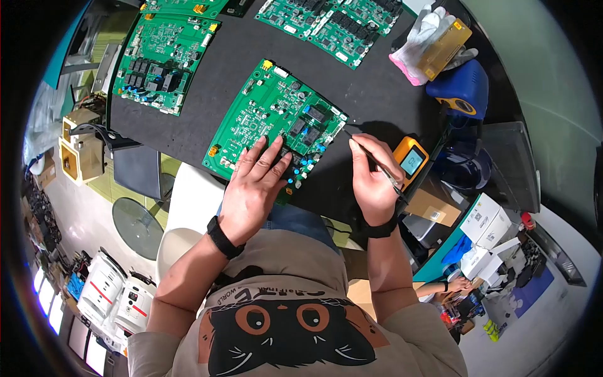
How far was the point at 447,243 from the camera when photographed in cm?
73.0

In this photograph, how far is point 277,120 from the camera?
0.944 feet

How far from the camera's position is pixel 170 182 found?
110.1 centimetres

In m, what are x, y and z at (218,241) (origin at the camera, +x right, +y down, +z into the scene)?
(-0.142, 0.073, 0.251)

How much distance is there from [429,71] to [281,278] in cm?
41.3

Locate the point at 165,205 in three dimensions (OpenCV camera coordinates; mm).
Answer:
(-1084, 106, 1084)

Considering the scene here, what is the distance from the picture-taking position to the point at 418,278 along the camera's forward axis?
2.627 feet

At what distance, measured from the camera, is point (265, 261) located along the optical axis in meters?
0.309

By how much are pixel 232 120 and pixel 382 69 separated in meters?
0.266

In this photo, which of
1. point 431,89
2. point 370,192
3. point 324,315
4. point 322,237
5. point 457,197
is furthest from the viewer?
point 457,197

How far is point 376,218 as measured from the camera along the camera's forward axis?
26.3 cm

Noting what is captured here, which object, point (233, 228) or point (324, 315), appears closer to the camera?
point (324, 315)

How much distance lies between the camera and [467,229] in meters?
0.642

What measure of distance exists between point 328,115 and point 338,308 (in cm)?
28.4

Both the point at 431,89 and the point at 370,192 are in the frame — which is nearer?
the point at 370,192

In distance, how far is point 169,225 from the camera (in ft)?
2.486

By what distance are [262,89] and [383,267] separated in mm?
355

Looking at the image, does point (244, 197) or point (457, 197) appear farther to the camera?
point (457, 197)

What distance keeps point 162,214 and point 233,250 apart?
4.098ft

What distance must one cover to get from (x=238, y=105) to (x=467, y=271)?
4.026 ft

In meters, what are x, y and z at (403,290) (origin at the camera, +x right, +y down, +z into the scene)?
(0.170, 0.192, 0.308)

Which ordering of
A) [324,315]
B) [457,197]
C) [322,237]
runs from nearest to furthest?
[324,315]
[322,237]
[457,197]

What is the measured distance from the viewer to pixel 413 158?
337 millimetres
